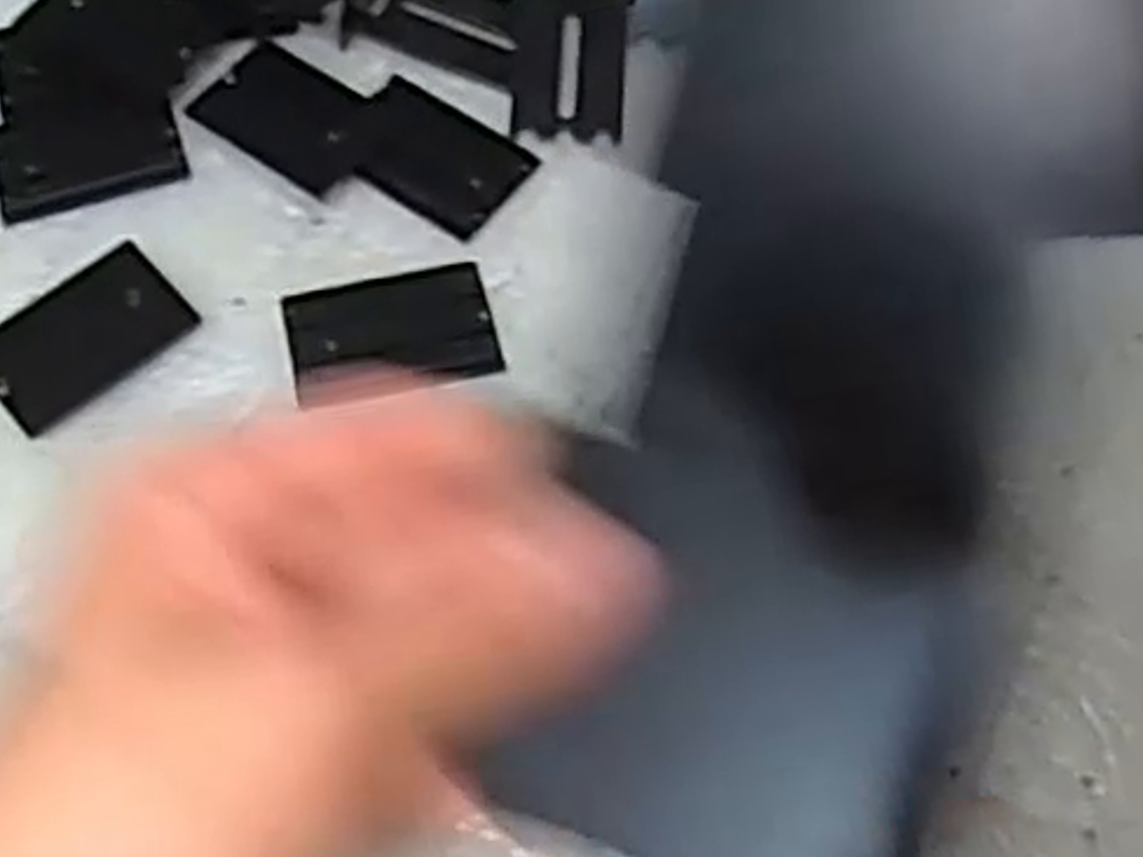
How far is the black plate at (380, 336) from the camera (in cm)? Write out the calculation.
Endpoints: (289, 356), (493, 316)
True size ≈ 5.5 cm
Size in the image = √((493 − 289)² + (356 − 316)²) = 208 px
Focal length ≈ 1560 px
Depth = focal length × true size / size in the image = 1560 × 5.5 / 208 = 41.2 cm
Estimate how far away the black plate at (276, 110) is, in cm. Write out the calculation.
Endpoints: (207, 86), (351, 177)
True size ≈ 5.0 cm
Size in the image = √((351 − 207)² + (177 − 86)²) = 170 px
Depth = focal length × true size / size in the image = 1560 × 5.0 / 170 = 45.9 cm
